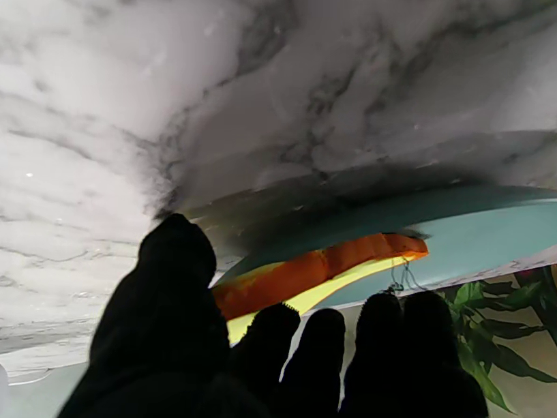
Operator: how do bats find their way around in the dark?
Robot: Most bats use echolocation, making high-pitched calls and listening for the echoes.
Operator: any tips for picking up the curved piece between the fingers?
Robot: Grip it gently across its narrow side and lift slowly so it doesn't slip or get squashed.
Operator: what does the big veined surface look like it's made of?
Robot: white and grey marble, or a marble-look finish
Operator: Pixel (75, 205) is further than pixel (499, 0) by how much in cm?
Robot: 4.0 cm
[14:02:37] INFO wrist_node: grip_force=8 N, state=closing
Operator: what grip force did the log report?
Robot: 8 N
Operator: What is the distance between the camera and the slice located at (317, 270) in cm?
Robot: 11.0 cm
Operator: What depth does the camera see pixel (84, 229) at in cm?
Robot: 11.9 cm
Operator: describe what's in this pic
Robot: Black gripper fingers reach toward a curved orange and yellow piece by a teal dish on a marble-patterned surface, with green leaves off to one side.
